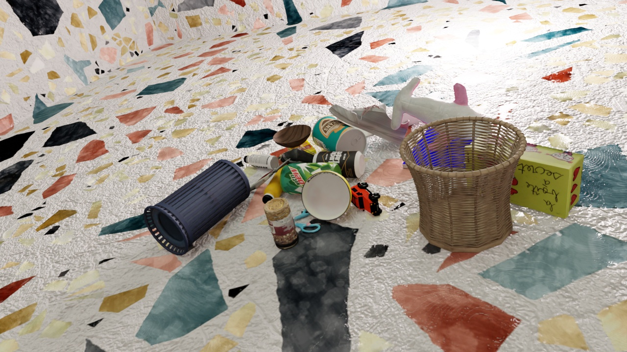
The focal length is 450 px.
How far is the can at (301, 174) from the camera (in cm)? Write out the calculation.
Opposite edges: (279, 177), (340, 173)
Real size ≈ 15.7 cm
Size in the image = √((340 − 279)² + (177 − 173)²) = 61 px
Distance = focal length × real size ÷ size in the image = 450 × 15.7 ÷ 61 = 115.8 cm
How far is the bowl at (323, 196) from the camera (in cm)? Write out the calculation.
Opposite edges: (301, 195), (351, 195)
Real size ≈ 11.8 cm
Size in the image = 351 − 301 = 50 px
Distance = focal length × real size ÷ size in the image = 450 × 11.8 ÷ 50 = 106.2 cm
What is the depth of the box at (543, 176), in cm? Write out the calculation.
Opposite edges: (513, 176), (580, 190)
Real size ≈ 14.5 cm
Size in the image = √((580 − 513)² + (190 − 176)²) = 68 px
Distance = focal length × real size ÷ size in the image = 450 × 14.5 ÷ 68 = 96.0 cm
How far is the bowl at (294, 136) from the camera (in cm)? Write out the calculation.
Opposite edges: (273, 139), (311, 131)
Real size ≈ 11.7 cm
Size in the image = √((311 − 273)² + (139 − 131)²) = 39 px
Distance = focal length × real size ÷ size in the image = 450 × 11.7 ÷ 39 = 135.0 cm
